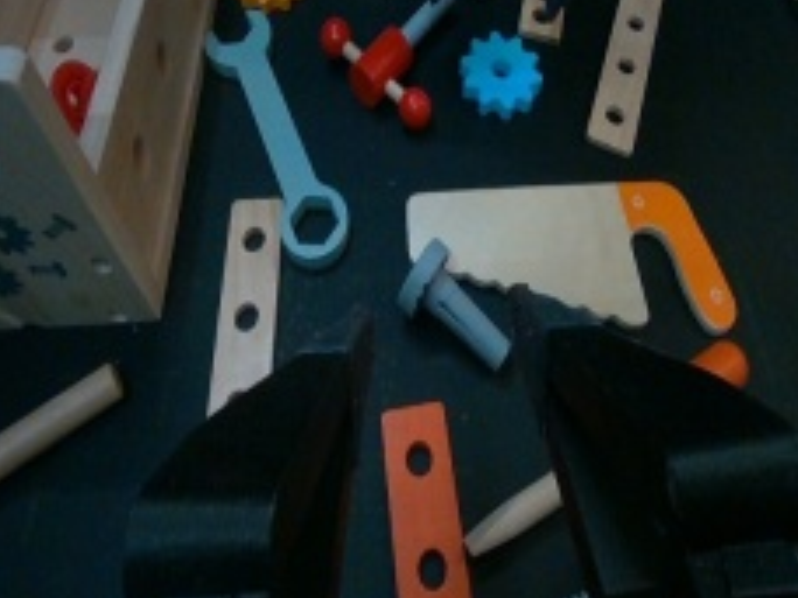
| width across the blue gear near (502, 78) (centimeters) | 5.0 |
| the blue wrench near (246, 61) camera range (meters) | 0.360 |
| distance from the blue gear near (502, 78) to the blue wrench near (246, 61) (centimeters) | 16.9 |
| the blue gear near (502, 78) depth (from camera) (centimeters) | 36.9 |
